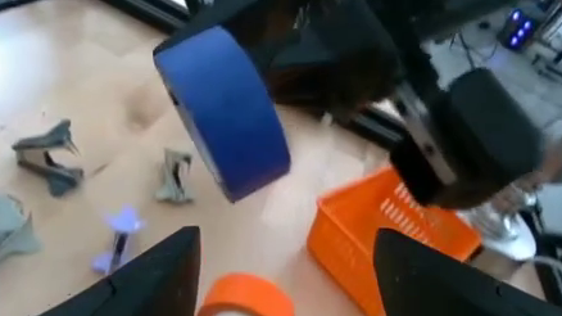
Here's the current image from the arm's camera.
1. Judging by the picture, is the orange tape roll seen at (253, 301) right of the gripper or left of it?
Left
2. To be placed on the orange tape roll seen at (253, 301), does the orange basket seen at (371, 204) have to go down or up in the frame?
Down
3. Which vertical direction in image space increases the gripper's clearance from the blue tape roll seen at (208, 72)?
Down
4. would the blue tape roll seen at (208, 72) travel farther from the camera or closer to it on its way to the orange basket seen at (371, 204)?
Farther
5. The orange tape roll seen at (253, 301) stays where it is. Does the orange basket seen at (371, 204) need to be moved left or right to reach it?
Left
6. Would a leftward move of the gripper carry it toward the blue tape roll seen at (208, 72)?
Yes
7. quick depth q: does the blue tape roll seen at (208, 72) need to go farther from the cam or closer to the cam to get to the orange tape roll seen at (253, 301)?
Farther
